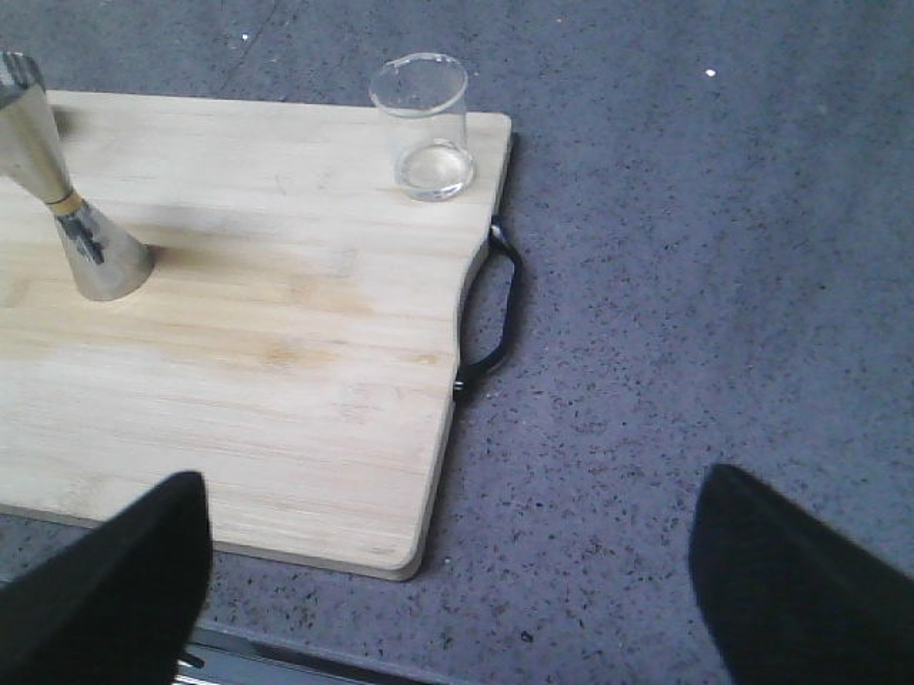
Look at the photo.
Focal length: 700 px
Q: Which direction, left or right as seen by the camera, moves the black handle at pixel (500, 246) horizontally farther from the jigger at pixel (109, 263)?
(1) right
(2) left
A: 1
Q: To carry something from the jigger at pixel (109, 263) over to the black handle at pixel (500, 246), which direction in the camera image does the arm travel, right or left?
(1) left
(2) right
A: 2
